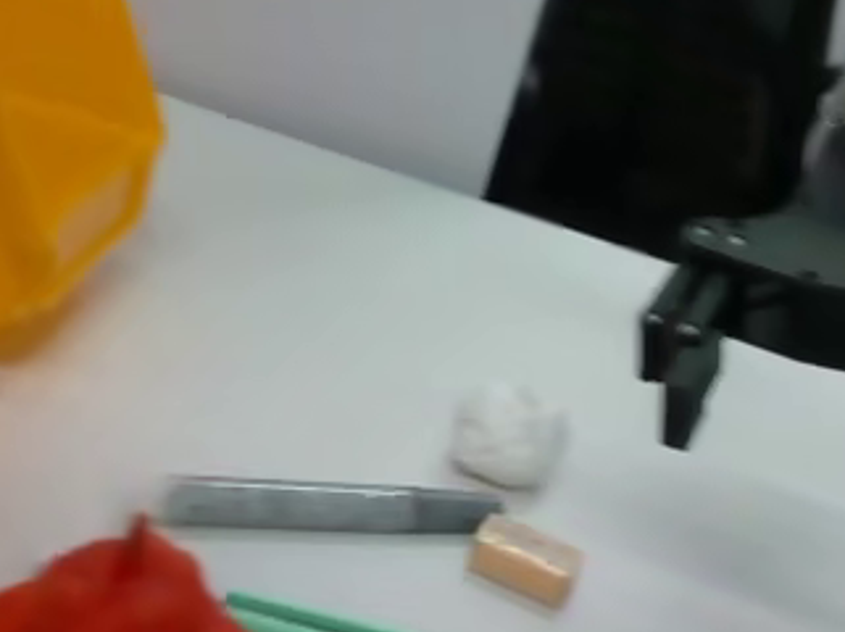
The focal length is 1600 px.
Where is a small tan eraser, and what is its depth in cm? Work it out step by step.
Position in the image: (519, 559)
Opposite edges: (478, 539), (574, 581)
Span in the image = √((574 − 478)² + (581 − 539)²) = 105 px
Actual span ≈ 3.2 cm
Distance from the camera = focal length × actual span ÷ span in the image = 1600 × 3.2 ÷ 105 = 48.8 cm
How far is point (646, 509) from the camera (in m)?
0.573
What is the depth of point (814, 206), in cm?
43.6
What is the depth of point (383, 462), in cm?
55.3
